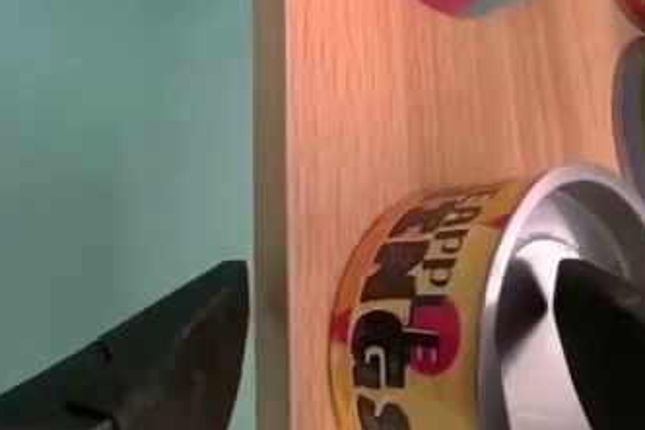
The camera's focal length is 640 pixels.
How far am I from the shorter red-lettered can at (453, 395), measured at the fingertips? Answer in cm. Roughly 2.2 cm.
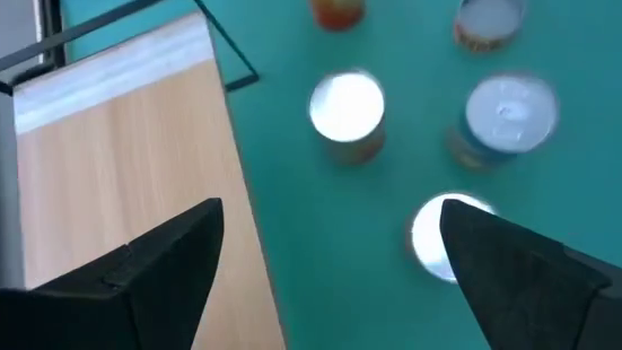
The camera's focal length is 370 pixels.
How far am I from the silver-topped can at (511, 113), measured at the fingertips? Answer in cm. Roughly 24.2 cm.
